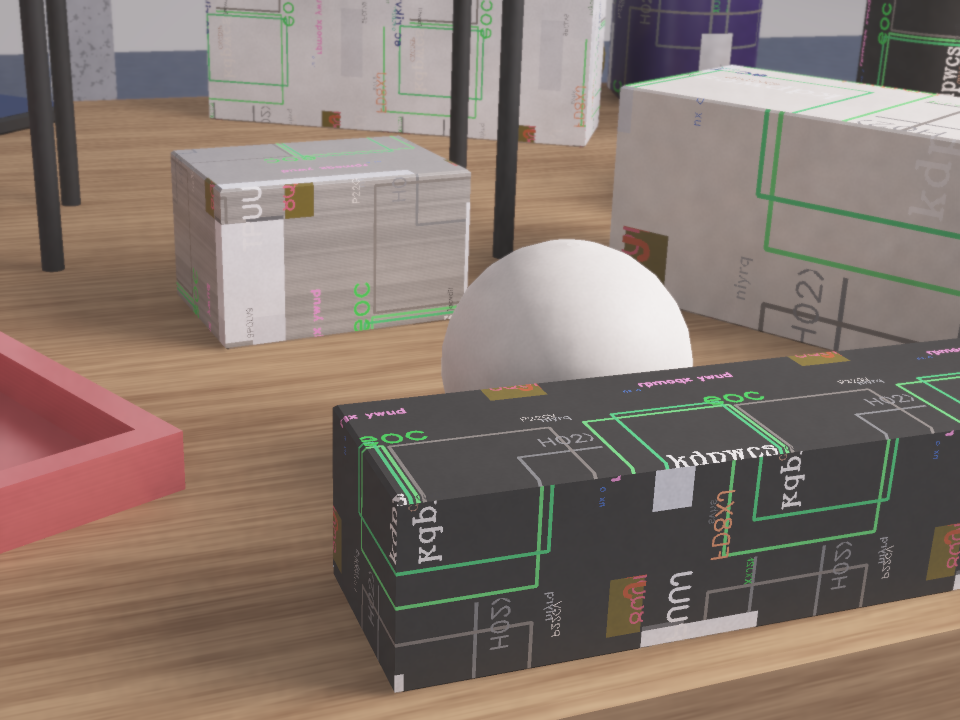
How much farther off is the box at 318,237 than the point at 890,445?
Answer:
13.5 cm.
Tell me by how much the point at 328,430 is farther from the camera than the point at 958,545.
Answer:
6.9 cm.
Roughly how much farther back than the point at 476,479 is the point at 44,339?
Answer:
16.2 cm.
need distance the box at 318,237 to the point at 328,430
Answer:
7.4 cm.
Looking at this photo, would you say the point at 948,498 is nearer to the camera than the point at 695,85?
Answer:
Yes.
